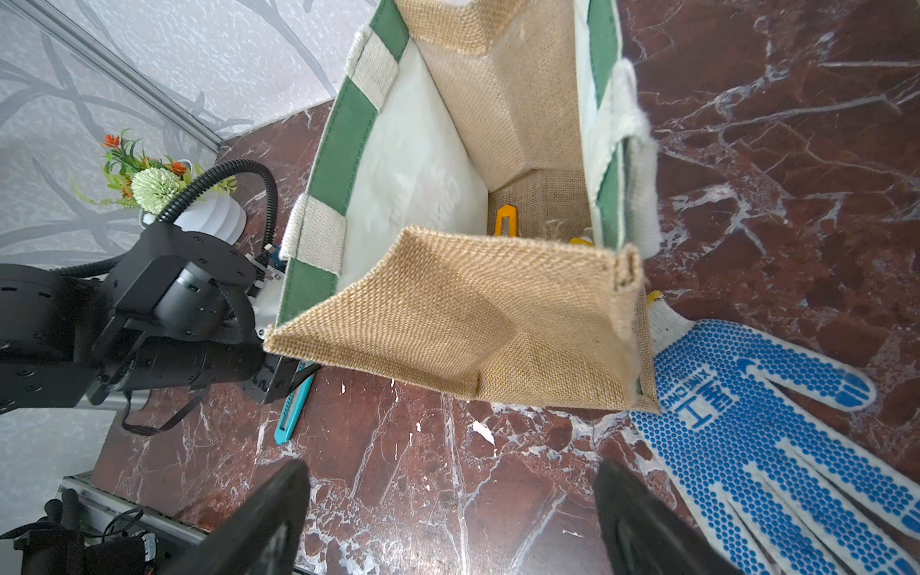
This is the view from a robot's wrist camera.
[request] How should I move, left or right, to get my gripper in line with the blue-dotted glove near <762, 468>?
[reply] Right.
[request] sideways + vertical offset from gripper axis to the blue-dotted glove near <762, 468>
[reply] Right by 22.9 cm / down by 12.7 cm.
